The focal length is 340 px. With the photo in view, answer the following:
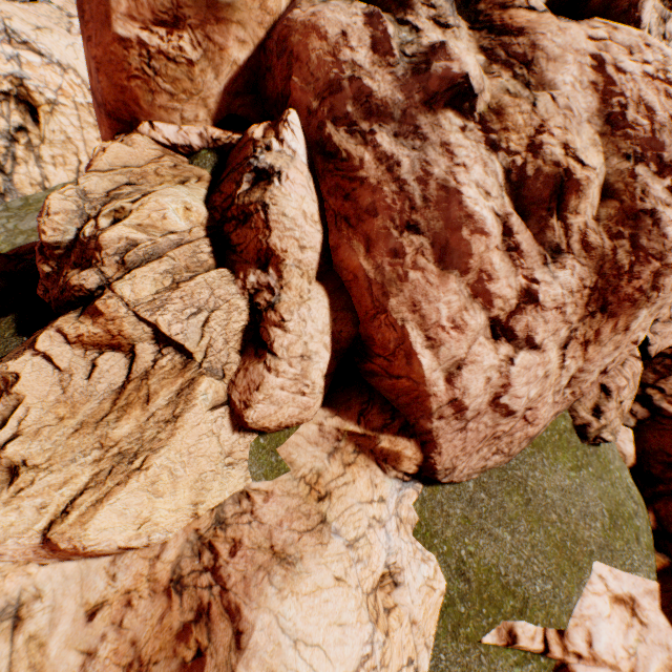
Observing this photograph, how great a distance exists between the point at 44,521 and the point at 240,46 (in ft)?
27.3

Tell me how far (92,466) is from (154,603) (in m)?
2.14

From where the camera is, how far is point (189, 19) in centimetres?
574

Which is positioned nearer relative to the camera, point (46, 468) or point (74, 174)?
point (46, 468)

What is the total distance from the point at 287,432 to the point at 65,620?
3.91 m

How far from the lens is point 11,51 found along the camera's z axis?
48.0 feet

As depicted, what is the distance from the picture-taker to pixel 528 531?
20.8 ft

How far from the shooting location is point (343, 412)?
6176 mm

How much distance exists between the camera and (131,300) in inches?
210

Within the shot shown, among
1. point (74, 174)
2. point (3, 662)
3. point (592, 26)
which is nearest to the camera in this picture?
point (3, 662)

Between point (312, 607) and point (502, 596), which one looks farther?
point (502, 596)

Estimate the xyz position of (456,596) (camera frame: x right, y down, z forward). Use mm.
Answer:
(2147, 4659, 6000)

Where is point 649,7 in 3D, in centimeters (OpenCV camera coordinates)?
(528, -552, 566)

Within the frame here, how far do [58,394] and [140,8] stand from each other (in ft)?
21.1

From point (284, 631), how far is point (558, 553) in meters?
5.36

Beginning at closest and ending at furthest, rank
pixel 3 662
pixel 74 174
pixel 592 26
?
pixel 3 662, pixel 592 26, pixel 74 174

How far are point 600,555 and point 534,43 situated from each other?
362 inches

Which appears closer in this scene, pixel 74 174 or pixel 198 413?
pixel 198 413

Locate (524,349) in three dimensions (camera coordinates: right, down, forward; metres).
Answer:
(3.10, 0.22, 5.53)

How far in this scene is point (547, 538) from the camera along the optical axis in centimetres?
637

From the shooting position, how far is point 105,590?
4.88 metres

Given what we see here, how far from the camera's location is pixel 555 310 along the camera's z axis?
5.35 m

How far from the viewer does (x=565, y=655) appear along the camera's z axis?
233 inches
